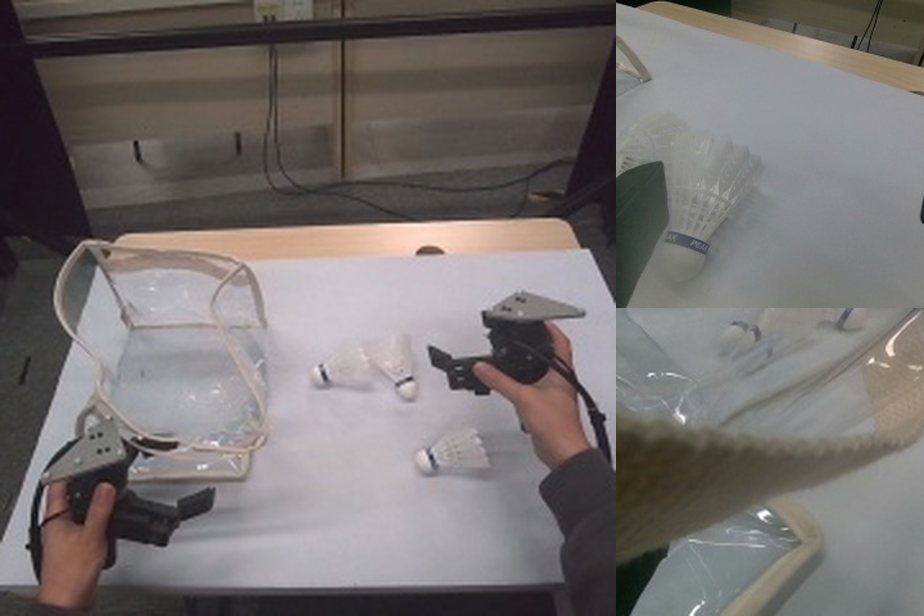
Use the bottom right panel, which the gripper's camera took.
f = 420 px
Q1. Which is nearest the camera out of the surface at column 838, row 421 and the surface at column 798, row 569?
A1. the surface at column 798, row 569

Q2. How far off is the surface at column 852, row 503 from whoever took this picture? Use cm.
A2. around 20.8 cm

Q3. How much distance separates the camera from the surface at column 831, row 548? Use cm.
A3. around 18.7 cm

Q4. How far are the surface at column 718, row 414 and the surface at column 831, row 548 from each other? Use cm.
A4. around 10.9 cm

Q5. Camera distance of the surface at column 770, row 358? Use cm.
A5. around 29.6 cm

